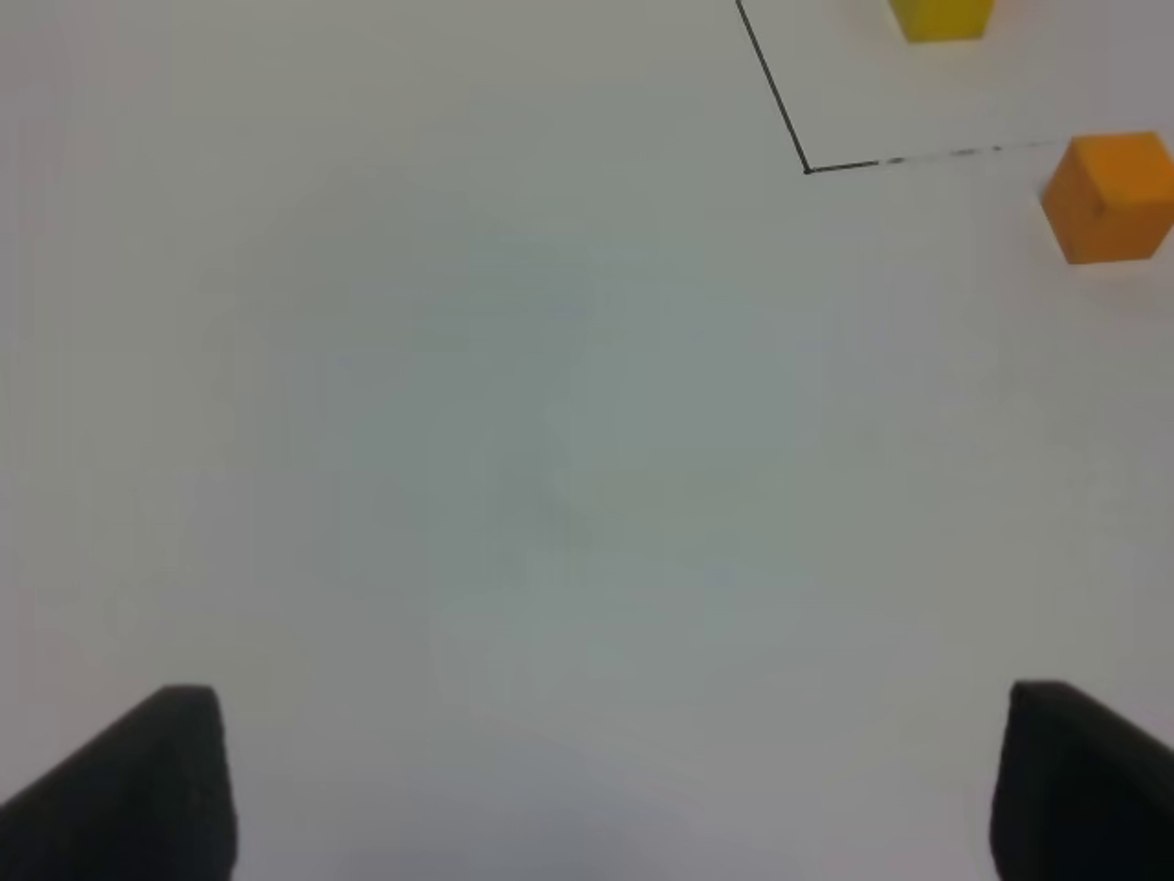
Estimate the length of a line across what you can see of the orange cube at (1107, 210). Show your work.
True size ≈ 5.5 cm
Edges: (1107, 134), (1107, 261)
Size in the image = 261 − 134 = 127 px
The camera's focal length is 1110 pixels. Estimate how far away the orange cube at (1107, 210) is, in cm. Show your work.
Depth = focal length × true size ÷ size in the image = 1110 × 5.5 ÷ 127 = 48.1 cm
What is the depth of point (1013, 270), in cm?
50.5
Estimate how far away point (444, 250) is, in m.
0.498
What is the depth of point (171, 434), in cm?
44.1
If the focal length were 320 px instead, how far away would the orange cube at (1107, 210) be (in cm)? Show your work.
Depth = focal length × true size ÷ size in the image = 320 × 5.5 ÷ 127 = 13.9 cm
